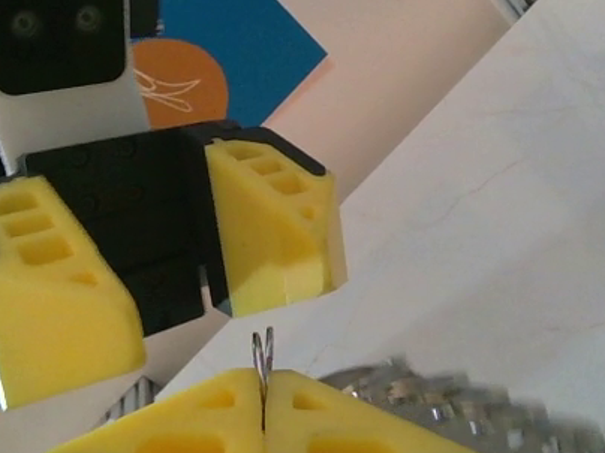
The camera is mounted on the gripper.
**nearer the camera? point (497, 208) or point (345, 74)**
point (497, 208)

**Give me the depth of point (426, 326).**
0.499 m

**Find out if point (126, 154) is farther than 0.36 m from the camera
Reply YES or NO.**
NO

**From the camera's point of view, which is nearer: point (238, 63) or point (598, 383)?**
point (598, 383)

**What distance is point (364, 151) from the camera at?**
0.804 m

